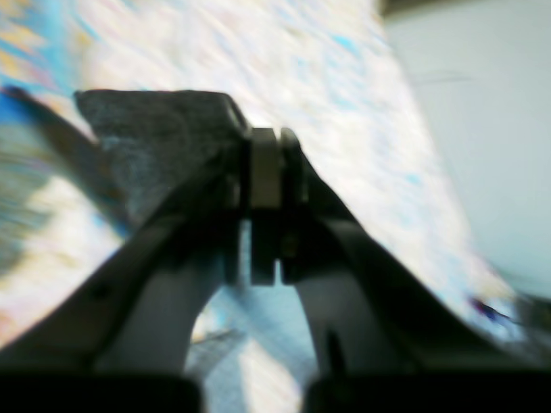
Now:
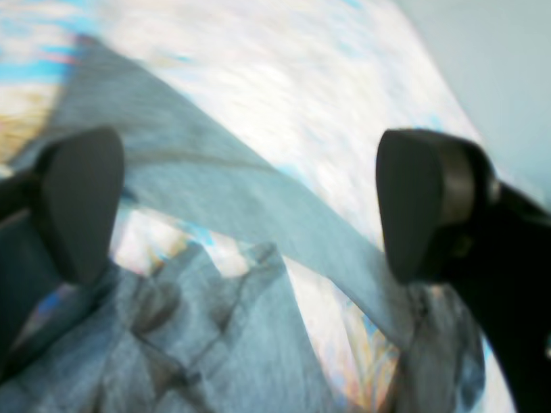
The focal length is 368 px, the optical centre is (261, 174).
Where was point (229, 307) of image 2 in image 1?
hidden
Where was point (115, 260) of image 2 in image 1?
hidden
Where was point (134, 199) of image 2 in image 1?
hidden
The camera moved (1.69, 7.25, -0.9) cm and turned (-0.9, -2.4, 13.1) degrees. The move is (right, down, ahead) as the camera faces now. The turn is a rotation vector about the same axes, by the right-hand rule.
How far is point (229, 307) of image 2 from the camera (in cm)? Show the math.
In image 1: hidden, so can't triangulate
Estimated depth ≈ 28.6 cm
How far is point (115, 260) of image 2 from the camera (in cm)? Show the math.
In image 1: hidden, so can't triangulate
Estimated depth ≈ 24.7 cm
